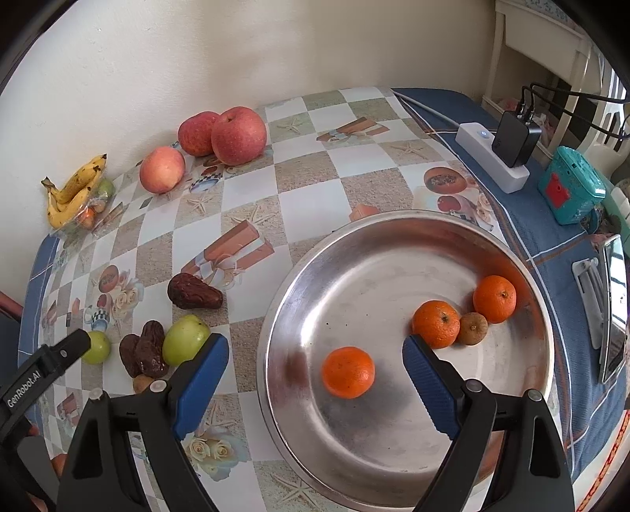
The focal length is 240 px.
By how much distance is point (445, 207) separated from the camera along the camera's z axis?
0.696ft

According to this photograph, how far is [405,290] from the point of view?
0.19 m

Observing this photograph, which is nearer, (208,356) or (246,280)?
(208,356)

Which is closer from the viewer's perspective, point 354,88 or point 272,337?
point 272,337

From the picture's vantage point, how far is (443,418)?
0.07m

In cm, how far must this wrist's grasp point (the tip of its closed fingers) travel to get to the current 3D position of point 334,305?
6.8

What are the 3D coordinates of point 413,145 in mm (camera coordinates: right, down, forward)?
(126, -160, 259)

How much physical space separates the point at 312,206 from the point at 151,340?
0.20 metres

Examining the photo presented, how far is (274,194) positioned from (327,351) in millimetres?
167

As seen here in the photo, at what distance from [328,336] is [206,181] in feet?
0.84

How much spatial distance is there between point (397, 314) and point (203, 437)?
0.655ft

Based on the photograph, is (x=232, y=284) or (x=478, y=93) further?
(x=478, y=93)

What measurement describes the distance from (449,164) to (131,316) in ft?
1.35

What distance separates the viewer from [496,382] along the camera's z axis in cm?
14.3

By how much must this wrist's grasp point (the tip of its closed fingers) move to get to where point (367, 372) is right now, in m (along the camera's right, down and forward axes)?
(0.033, 0.029, 0.014)

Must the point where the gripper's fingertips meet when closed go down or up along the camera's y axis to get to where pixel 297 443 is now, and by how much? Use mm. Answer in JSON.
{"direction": "down", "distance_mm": 79}

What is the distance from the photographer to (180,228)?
253 mm

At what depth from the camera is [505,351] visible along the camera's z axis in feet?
0.50

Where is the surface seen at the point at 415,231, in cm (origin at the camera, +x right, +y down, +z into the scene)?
(8.7, -3.3, 19.1)

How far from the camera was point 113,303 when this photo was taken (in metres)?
0.23

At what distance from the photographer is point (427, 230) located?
0.616ft

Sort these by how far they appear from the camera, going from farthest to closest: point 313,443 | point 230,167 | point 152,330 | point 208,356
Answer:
point 230,167 → point 152,330 → point 313,443 → point 208,356

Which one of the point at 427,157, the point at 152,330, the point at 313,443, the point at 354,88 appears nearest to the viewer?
the point at 313,443

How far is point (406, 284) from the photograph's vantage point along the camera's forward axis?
19.3cm

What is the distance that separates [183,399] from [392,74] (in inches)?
21.20

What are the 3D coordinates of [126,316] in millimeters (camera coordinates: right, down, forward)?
(-225, 55, 222)

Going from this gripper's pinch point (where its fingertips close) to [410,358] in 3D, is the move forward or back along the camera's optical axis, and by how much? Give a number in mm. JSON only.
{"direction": "back", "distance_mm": 25}
